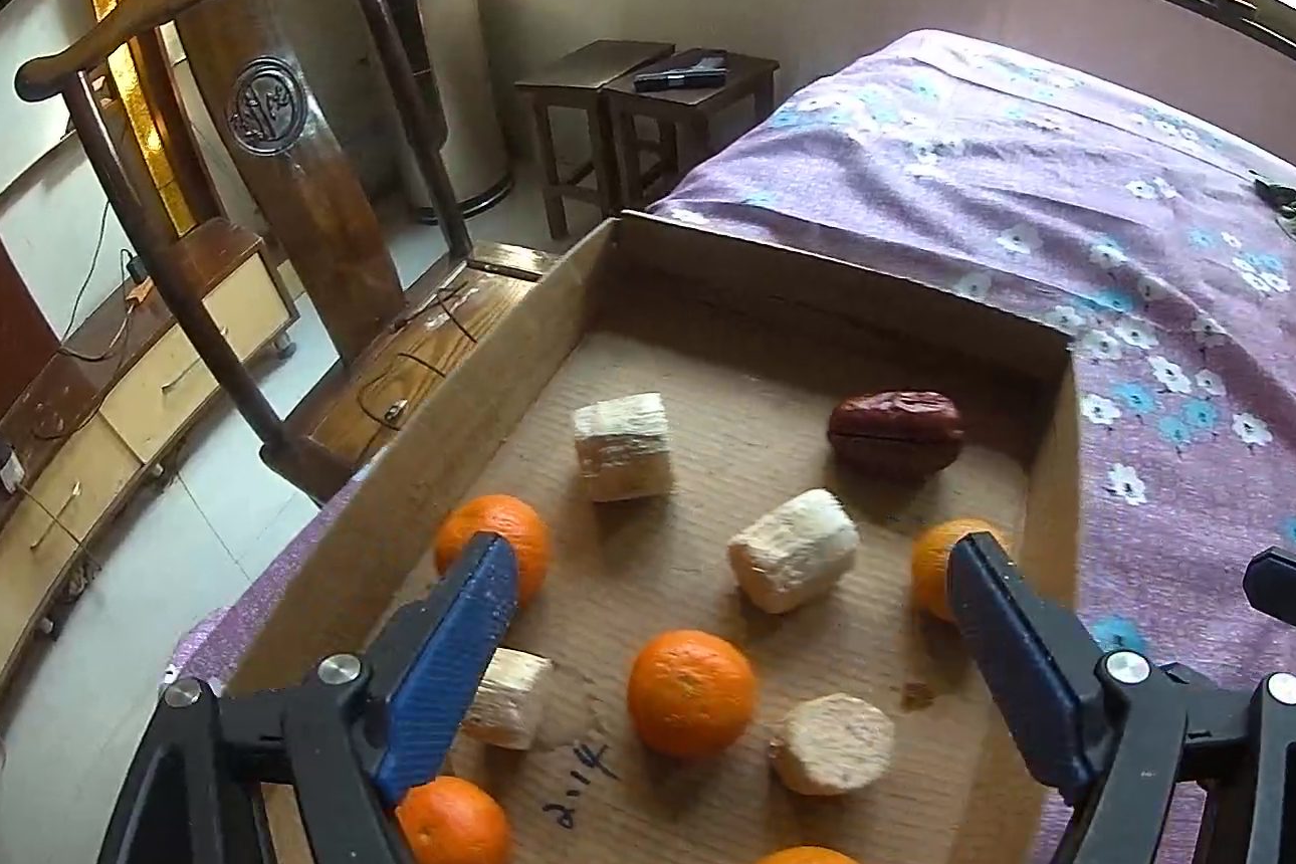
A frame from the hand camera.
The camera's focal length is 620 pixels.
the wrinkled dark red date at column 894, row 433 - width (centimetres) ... 3.1
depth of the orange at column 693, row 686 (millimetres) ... 137
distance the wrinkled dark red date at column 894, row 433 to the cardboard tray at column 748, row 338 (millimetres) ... 83
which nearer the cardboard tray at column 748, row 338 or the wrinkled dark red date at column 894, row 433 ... wrinkled dark red date
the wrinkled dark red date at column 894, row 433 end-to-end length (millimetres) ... 48
